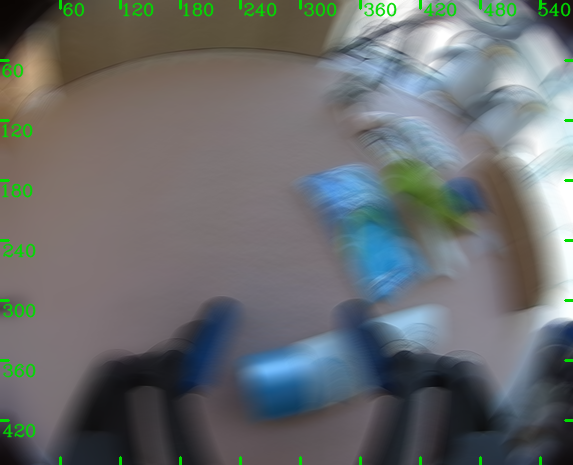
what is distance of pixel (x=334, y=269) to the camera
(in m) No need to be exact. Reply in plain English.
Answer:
From the lens, pixel (x=334, y=269) is about 0.15 meters away.
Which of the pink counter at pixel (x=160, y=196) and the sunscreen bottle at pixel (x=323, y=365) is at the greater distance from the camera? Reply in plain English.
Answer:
Of the pink counter at pixel (x=160, y=196) and the sunscreen bottle at pixel (x=323, y=365), the more distant from the viewpoint is the pink counter.
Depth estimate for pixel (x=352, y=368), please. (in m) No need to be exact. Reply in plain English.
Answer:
Measured from the camera, pixel (x=352, y=368) is 0.10 meters away.
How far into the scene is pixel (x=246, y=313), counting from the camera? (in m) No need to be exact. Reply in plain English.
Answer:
Measured from the camera, pixel (x=246, y=313) is 0.13 meters away.
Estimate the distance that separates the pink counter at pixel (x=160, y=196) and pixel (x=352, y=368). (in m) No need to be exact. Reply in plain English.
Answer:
The distance separating the pink counter at pixel (x=160, y=196) and pixel (x=352, y=368) is roughly 0.17 meters.
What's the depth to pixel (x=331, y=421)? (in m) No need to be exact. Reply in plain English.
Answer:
Pixel (x=331, y=421) has a depth from the camera of 0.11 meters.
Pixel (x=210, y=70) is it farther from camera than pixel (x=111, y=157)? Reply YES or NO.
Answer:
YES
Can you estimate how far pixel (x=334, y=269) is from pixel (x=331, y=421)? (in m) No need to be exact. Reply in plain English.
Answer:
The straight-line distance between pixel (x=331, y=421) and pixel (x=334, y=269) is 0.11 meters.
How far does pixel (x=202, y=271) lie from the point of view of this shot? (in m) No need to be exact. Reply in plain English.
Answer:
The distance from the camera to pixel (x=202, y=271) is 0.13 meters.
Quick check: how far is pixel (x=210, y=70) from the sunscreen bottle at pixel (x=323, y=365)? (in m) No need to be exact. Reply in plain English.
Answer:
A string stretched from pixel (x=210, y=70) to the sunscreen bottle at pixel (x=323, y=365) would measure 0.33 meters.
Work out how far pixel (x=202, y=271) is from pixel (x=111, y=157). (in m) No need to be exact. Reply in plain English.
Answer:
Pixel (x=202, y=271) and pixel (x=111, y=157) are 0.14 meters apart.
